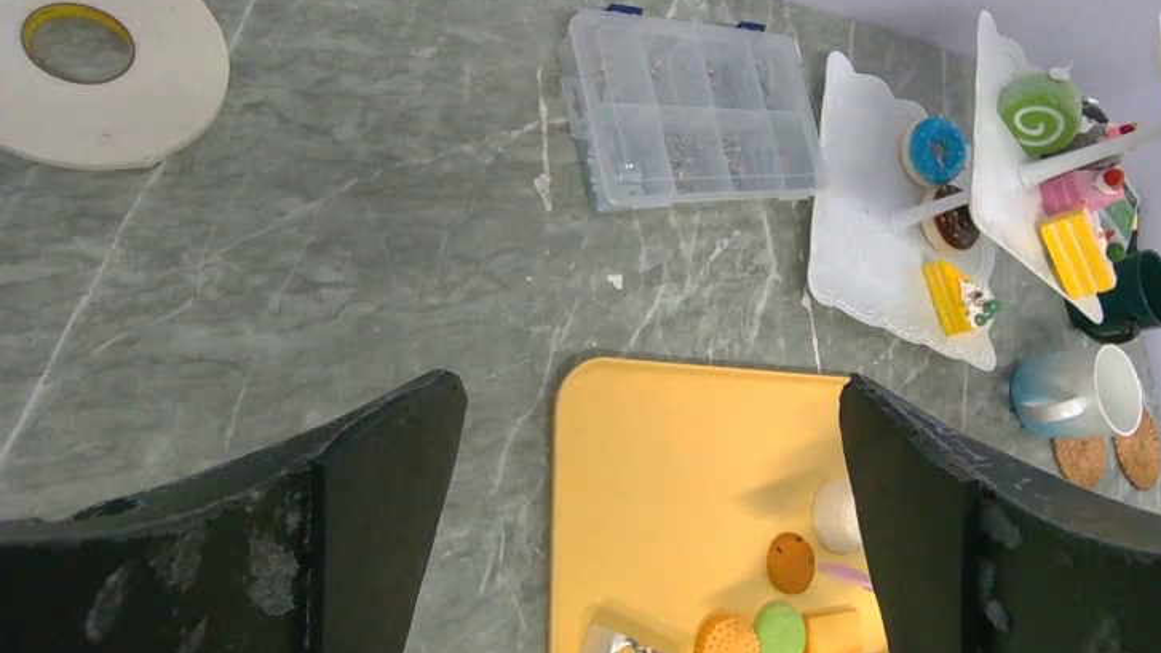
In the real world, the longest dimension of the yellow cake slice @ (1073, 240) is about 67 millimeters.
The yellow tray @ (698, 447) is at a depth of 484 millimeters.
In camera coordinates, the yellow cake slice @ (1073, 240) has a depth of 532 millimeters.
